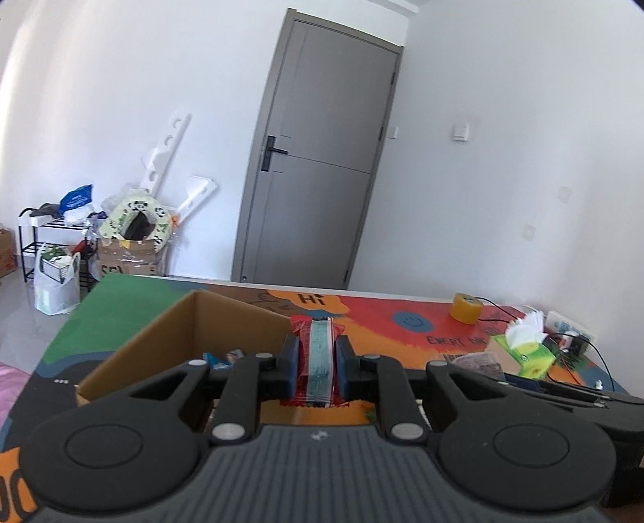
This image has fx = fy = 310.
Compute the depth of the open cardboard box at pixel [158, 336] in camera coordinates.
26 centimeters.

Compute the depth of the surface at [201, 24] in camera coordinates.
140 centimeters.

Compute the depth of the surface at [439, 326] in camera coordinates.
63 centimeters.

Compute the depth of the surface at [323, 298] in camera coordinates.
65 centimeters.

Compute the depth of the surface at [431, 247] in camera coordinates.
145 centimeters.

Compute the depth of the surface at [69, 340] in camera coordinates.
30 centimeters.

